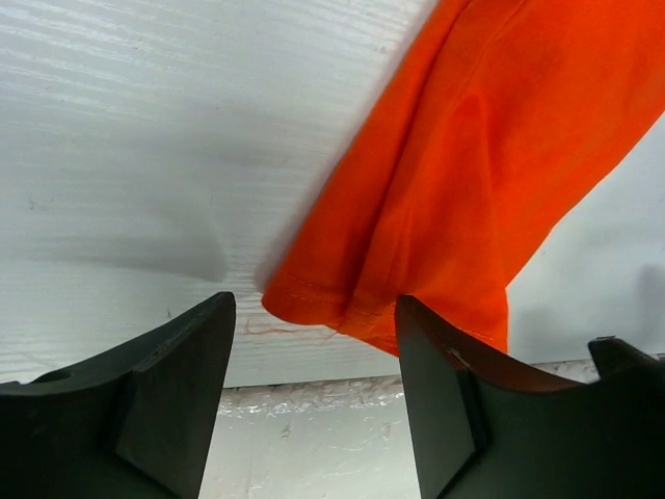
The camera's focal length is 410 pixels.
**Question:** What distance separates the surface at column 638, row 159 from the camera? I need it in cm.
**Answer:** The camera is 19.9cm from the surface at column 638, row 159.

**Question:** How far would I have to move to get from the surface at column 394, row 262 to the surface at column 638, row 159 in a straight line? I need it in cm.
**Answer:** Estimated: 14.7cm.

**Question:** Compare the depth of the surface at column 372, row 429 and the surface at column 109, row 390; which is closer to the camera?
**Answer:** Should be the surface at column 109, row 390.

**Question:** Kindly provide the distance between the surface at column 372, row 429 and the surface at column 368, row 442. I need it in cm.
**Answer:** I get 1.1cm.

